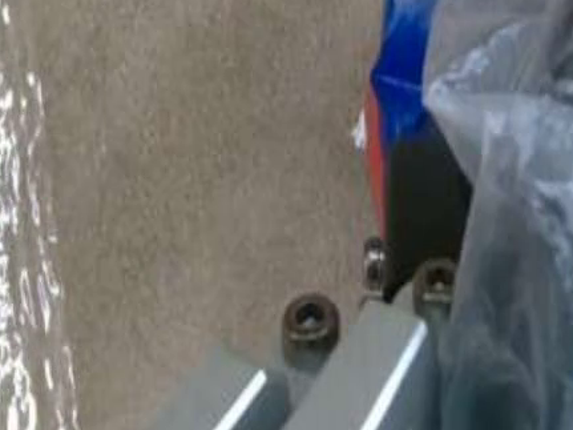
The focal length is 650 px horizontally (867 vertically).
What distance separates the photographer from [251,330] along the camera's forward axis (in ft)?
1.385

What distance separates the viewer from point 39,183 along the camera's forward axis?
1.359 ft

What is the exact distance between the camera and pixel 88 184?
0.415 metres

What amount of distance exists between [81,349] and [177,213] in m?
0.079

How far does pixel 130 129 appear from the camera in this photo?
1.366 feet

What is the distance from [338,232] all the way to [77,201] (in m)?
0.156

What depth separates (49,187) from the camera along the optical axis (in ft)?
1.359

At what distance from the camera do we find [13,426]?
0.414m

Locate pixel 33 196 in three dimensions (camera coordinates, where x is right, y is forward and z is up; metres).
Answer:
(-0.144, 0.414, 0.010)

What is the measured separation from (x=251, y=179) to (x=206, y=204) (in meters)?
0.029

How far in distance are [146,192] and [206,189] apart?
0.035m

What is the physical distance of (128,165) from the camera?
41.7cm

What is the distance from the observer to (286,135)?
421 millimetres

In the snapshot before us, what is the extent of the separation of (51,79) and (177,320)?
0.131m

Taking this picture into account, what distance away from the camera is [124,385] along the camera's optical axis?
0.418 metres

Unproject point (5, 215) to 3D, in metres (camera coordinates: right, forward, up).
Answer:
(-0.159, 0.413, 0.002)

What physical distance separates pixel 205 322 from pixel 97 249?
7.1 cm

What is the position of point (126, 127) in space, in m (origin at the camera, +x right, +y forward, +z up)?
(-0.094, 0.416, 0.041)
